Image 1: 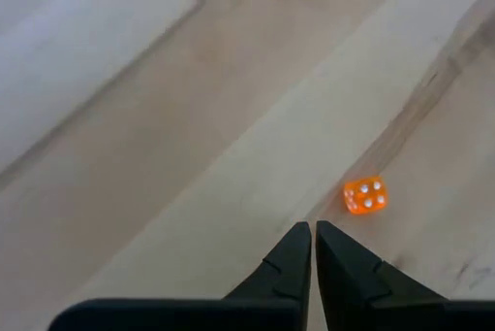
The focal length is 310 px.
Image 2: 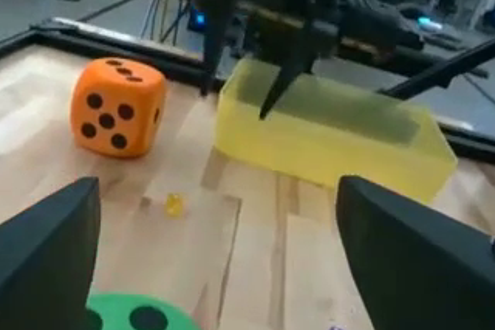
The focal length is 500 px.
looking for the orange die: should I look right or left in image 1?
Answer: right
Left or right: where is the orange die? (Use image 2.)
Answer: left
